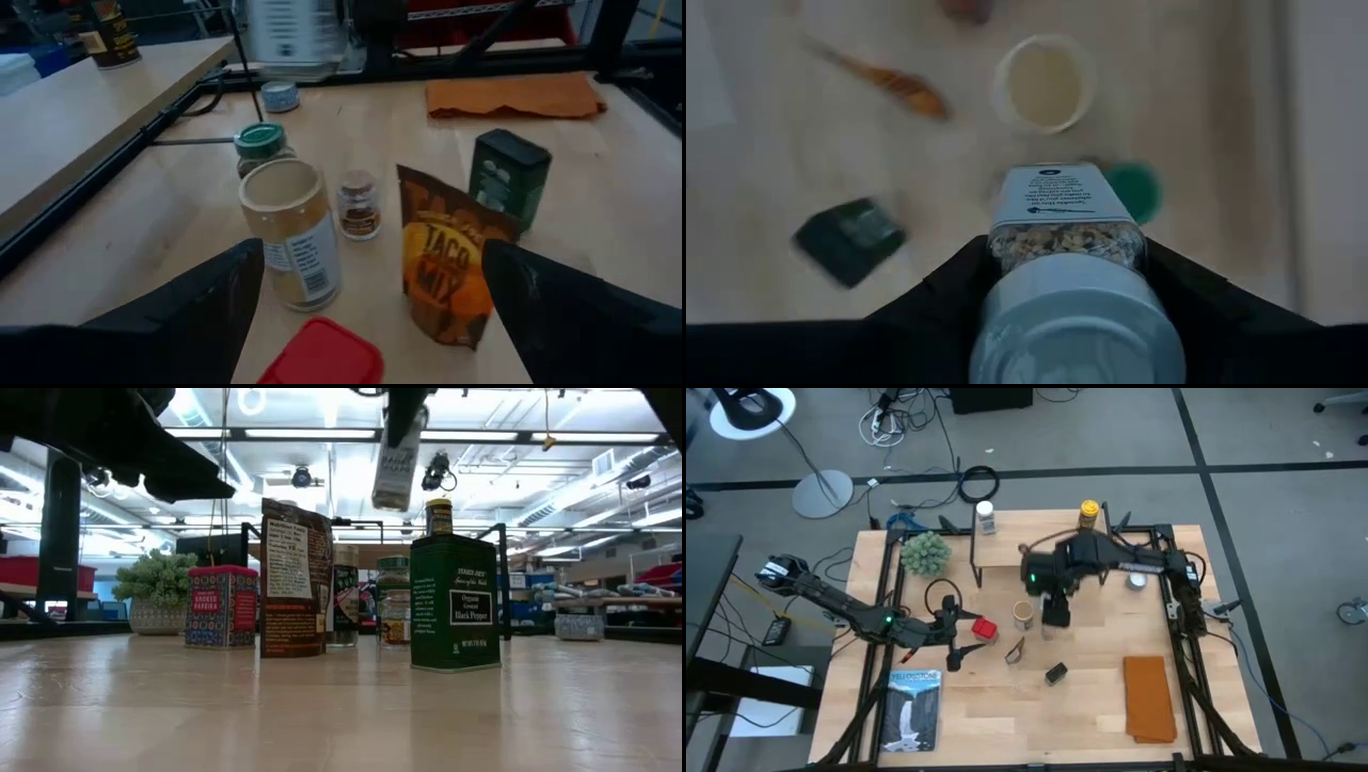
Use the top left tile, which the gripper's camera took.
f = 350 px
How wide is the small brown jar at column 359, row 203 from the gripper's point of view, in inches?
1.5 inches.
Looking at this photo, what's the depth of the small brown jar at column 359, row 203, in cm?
31.5 centimetres.
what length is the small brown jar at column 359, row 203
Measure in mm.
69 millimetres.
